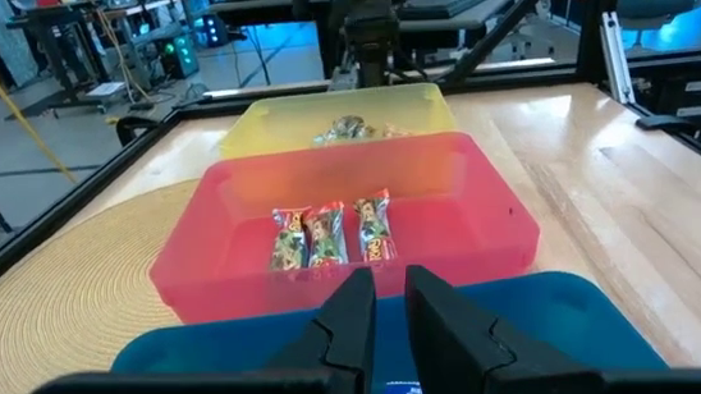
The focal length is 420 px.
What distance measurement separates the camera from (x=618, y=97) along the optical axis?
62.1cm

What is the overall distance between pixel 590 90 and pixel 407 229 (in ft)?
1.588

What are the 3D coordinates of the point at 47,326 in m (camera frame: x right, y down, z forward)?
(-0.251, 0.108, 0.335)

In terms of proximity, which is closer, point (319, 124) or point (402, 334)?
point (402, 334)

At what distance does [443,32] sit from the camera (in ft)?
3.403

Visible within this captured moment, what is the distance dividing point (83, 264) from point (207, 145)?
0.299 m

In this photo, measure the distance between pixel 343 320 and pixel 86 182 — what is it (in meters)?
0.607

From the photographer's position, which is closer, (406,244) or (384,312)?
(384,312)

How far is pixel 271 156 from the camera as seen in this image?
16.43 inches

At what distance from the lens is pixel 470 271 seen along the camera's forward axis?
0.845 feet

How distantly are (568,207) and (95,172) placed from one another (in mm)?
606

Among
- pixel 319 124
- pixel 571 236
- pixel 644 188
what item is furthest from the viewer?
pixel 319 124

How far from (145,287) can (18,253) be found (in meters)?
0.184

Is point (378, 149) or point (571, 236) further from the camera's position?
point (378, 149)

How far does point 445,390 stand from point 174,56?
15.763ft

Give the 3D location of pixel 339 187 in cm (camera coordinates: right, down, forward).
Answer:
(-1.1, -1.0, 43.5)

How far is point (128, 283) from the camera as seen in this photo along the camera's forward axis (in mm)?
374

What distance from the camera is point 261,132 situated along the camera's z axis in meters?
0.570

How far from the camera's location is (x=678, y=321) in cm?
27.1

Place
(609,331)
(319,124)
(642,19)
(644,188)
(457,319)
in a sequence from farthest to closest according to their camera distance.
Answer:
(642,19), (319,124), (644,188), (609,331), (457,319)

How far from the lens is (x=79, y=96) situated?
13.083 feet

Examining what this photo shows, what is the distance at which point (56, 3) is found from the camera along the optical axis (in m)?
3.564

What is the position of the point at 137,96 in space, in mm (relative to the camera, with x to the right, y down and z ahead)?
(-2100, -988, 4067)
